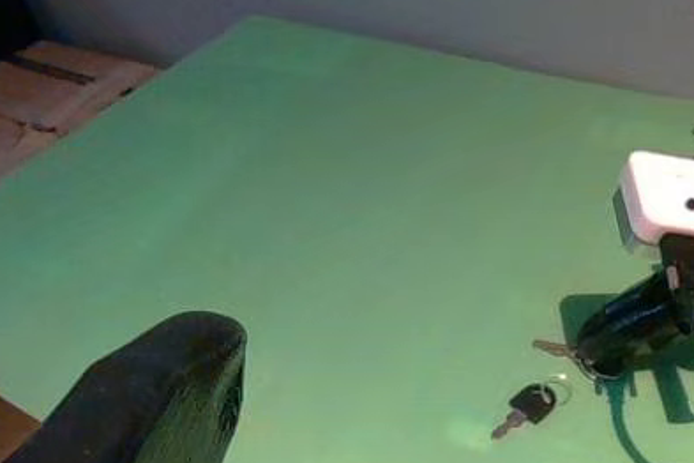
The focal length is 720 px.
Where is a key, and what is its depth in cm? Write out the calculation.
Position in the image: (535, 402)
Endpoints: (491, 437), (550, 389)
Span in the image = √((550 − 491)² + (437 − 389)²) = 76 px
Actual span ≈ 4.3 cm
Distance from the camera = focal length × actual span ÷ span in the image = 720 × 4.3 ÷ 76 = 40.7 cm
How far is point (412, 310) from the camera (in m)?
0.441
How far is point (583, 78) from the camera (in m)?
0.613
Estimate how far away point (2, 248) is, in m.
0.504
